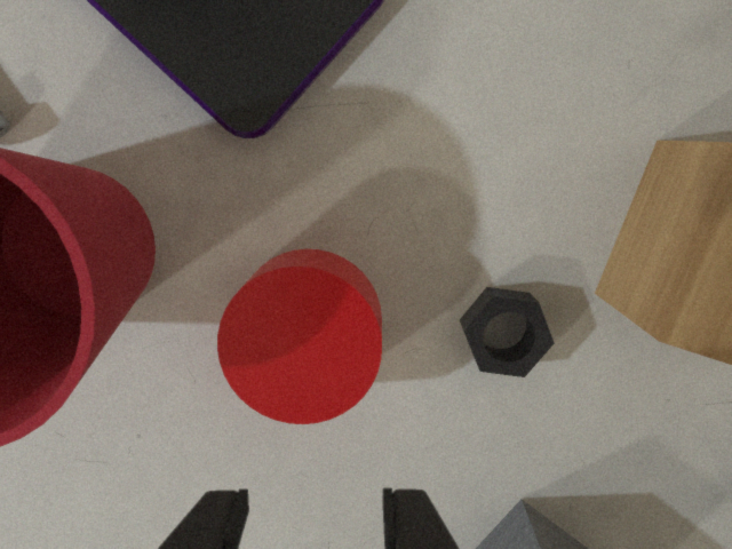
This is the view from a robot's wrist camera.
Q: Tell me how far into the scene the cup located at (48, 280) sits, measured from the camera.
A: The depth is 8.8 in.
Q: Depth estimate for the cap located at (302, 337), please.
A: 7.8 in.
Q: need distance the cap located at (302, 337) to pixel (347, 514)
A: Looks like 3.3 in.
Q: So how far away from us is the nut located at (518, 352) in this picture?
A: The depth is 8.7 in.
